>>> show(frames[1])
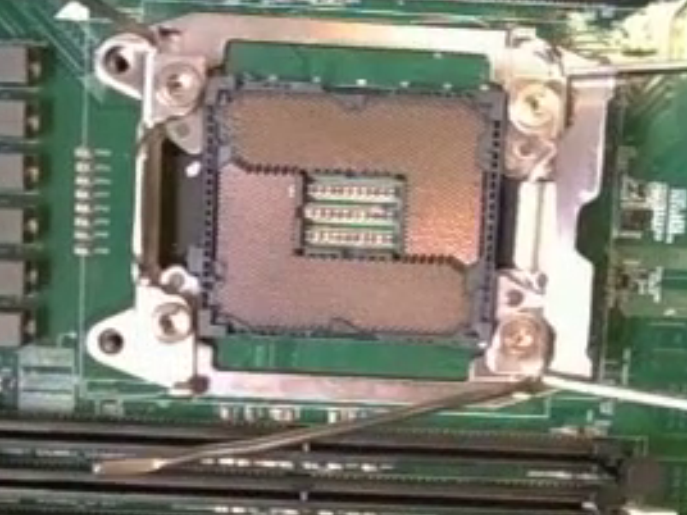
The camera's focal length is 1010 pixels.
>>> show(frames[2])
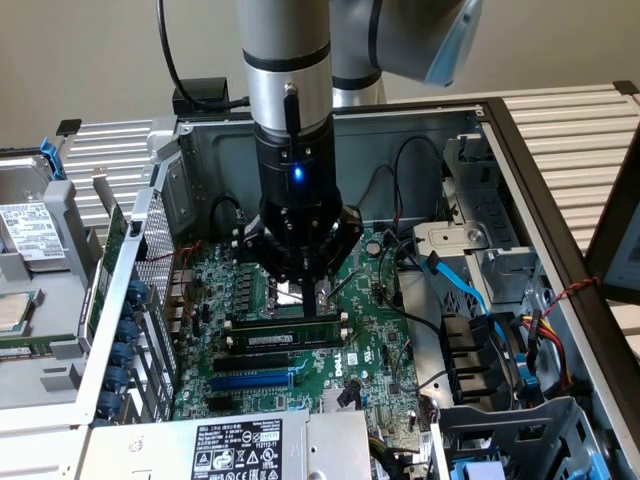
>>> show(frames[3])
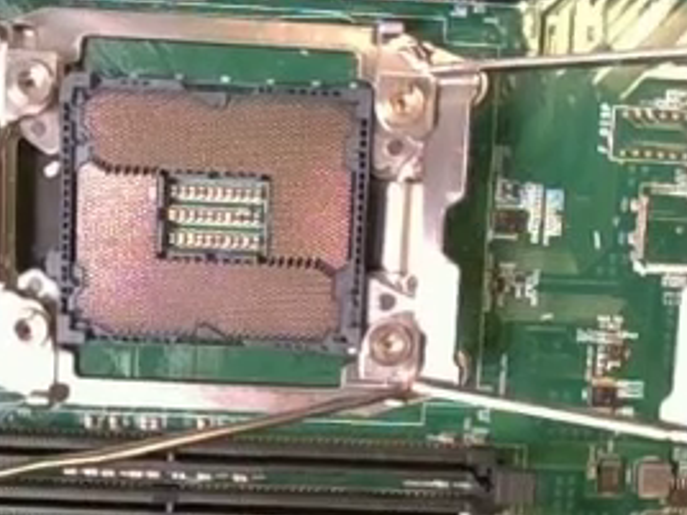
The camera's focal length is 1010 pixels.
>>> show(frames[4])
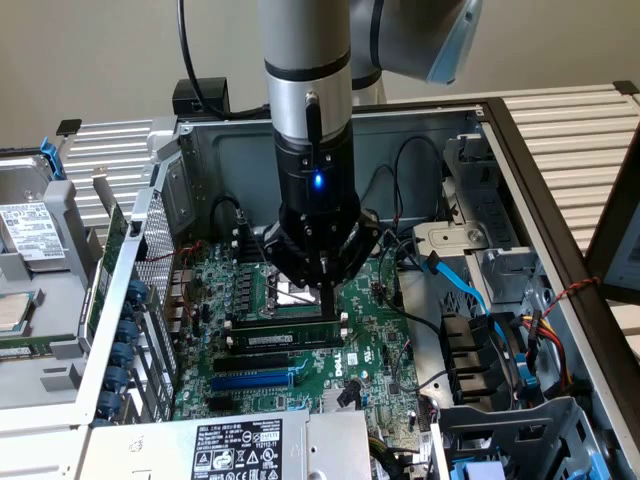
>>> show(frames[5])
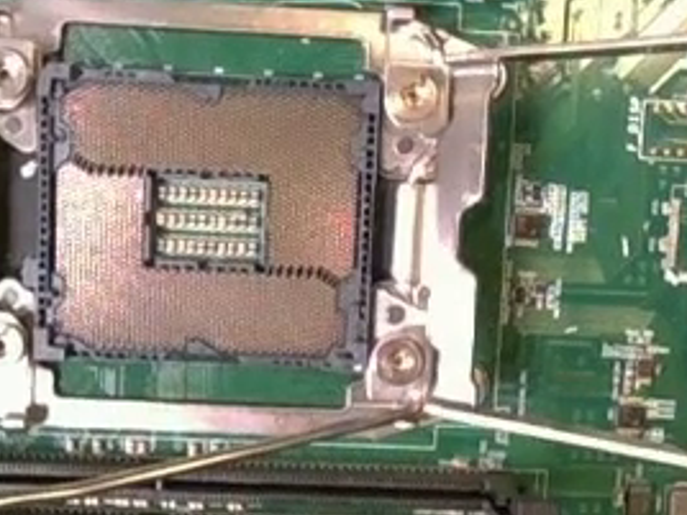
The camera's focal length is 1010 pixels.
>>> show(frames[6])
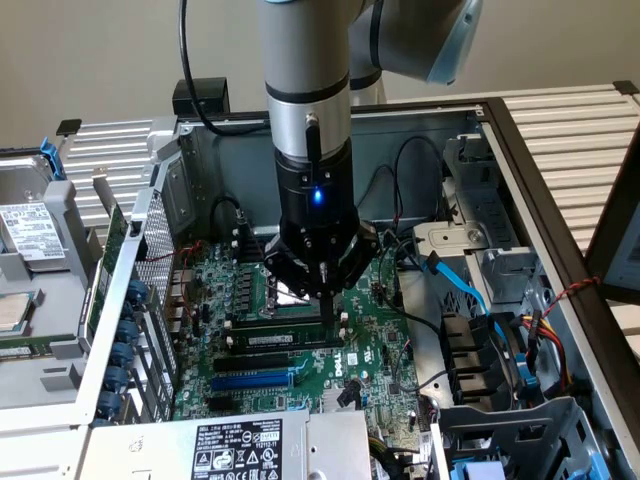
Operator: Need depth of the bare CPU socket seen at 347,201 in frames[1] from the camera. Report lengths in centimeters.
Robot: The depth is 20.5 cm.
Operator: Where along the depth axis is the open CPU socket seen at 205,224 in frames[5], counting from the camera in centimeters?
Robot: Depth: 18.1 cm.
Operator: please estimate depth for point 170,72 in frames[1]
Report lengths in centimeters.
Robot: I'd say 19.7 cm.
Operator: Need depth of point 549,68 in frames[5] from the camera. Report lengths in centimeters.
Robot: 18.4 cm or so.
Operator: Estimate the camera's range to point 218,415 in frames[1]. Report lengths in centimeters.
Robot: Point 218,415 in frames[1] sits about 20.8 cm away.
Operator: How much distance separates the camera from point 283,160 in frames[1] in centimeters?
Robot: The camera is 20.4 cm from point 283,160 in frames[1].
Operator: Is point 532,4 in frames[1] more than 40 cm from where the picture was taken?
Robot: no
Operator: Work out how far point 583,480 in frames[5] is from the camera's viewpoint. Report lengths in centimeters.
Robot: Around 18.7 cm.
